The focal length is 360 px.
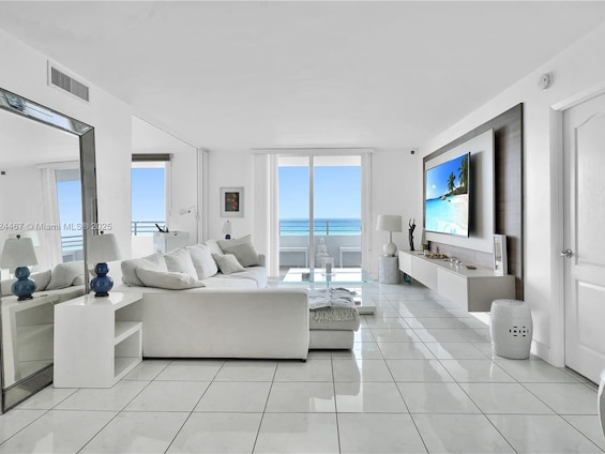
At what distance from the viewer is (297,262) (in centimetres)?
728

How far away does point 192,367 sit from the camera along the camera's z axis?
2.84m

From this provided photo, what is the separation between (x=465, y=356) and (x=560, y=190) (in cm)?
155

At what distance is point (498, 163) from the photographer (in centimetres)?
358

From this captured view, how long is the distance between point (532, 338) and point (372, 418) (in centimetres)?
187

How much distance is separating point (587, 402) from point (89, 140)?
422 cm

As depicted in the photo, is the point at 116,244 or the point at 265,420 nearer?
the point at 265,420

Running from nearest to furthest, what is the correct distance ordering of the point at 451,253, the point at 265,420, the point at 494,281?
the point at 265,420 → the point at 494,281 → the point at 451,253

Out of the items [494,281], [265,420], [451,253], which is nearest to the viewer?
[265,420]

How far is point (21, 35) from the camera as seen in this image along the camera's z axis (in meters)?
2.46

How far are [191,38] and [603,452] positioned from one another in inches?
132

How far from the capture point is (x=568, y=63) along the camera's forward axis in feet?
8.39

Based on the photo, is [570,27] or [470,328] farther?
[470,328]

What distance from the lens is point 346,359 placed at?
2.95m

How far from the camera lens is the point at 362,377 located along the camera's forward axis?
8.53 feet

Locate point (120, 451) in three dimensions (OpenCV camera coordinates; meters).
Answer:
(-0.91, 1.12, 1.83)

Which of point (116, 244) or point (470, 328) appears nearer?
point (116, 244)

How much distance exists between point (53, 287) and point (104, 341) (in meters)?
0.60

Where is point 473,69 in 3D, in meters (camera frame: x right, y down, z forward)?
(1.43, -1.31, 2.92)

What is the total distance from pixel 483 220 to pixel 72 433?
3919 millimetres

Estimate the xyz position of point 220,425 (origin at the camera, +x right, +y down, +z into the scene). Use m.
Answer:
(-0.46, 1.12, 2.03)

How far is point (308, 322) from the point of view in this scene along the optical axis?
3.03 m

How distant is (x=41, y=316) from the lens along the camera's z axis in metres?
2.60
